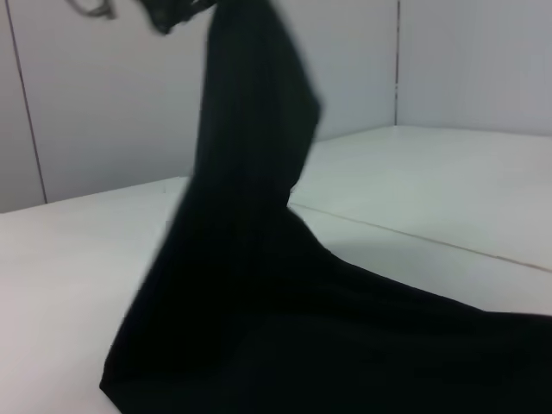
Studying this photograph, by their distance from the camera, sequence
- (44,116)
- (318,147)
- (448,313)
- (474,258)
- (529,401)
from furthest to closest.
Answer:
(318,147), (44,116), (474,258), (448,313), (529,401)

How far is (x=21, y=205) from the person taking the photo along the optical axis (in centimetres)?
82.5

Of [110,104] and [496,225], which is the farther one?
[110,104]

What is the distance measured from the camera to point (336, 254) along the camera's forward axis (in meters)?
0.515

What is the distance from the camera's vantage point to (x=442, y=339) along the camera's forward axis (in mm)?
348

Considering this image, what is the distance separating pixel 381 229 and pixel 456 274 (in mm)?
134

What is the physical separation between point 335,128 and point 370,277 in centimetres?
74.4

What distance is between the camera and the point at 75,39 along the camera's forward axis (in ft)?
2.641

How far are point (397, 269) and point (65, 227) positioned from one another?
41.7 centimetres

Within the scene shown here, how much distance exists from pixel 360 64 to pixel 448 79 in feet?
0.626

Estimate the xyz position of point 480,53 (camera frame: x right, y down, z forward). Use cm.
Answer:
(40.3, -31.3, 106.7)

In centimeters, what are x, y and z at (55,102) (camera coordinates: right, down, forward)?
(-34.8, -16.4, 81.3)

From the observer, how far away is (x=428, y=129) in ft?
3.916

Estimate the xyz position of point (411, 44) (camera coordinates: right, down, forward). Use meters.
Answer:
(0.291, -0.366, 1.175)

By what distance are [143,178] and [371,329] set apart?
0.651 meters

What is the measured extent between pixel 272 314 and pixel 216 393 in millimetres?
95

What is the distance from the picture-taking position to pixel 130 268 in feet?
1.687

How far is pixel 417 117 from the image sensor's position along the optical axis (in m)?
1.215

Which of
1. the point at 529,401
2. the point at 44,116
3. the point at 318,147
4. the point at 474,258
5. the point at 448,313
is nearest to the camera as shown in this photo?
the point at 529,401

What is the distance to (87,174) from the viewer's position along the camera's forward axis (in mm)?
868

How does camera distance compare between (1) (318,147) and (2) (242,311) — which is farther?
(1) (318,147)

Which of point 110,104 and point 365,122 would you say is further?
point 365,122

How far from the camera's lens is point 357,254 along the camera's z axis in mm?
516
